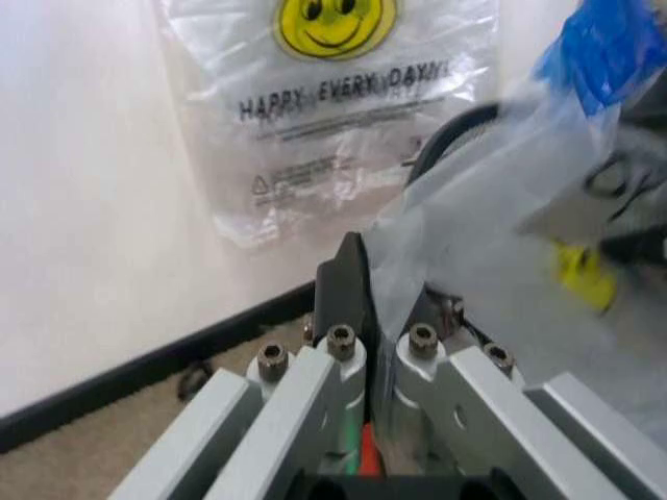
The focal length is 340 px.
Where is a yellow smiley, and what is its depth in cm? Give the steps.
Position in the image: (316, 28)
Opposite edges: (275, 29), (390, 29)
Size in pixels = 390 - 275 = 115 px
Physical size: about 12.1 cm
Distance = focal length * physical size / size in pixels = 340 * 12.1 / 115 = 35.8 cm
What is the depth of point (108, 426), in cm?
49.9
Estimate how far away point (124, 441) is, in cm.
48.7
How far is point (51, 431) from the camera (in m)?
0.495
